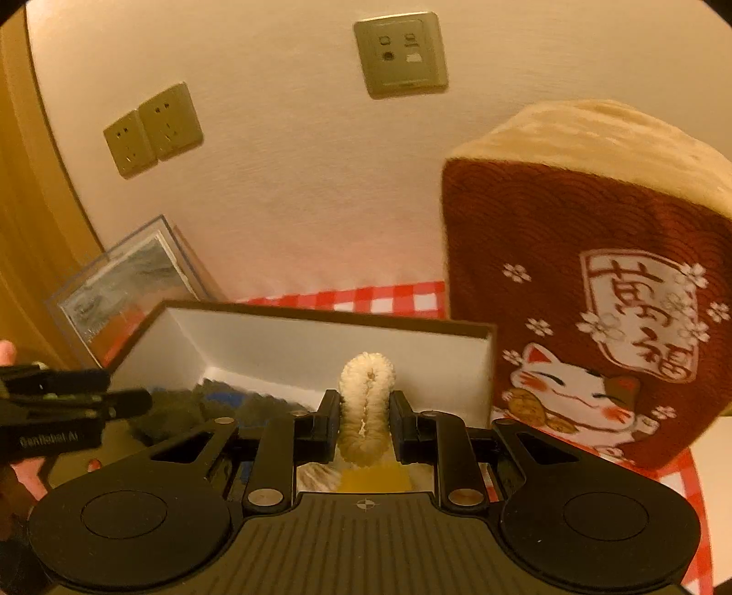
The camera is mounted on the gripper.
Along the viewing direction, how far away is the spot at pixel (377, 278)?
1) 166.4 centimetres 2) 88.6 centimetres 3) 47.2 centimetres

3) 47.2 centimetres

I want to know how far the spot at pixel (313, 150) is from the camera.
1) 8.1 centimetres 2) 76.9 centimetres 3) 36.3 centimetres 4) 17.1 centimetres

3) 36.3 centimetres

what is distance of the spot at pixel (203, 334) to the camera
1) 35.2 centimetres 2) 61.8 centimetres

1) 35.2 centimetres

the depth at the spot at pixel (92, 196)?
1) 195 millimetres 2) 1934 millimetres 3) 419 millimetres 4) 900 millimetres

3) 419 millimetres

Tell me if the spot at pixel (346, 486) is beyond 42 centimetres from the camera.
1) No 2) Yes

1) No

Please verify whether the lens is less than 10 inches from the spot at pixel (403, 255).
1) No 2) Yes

1) No

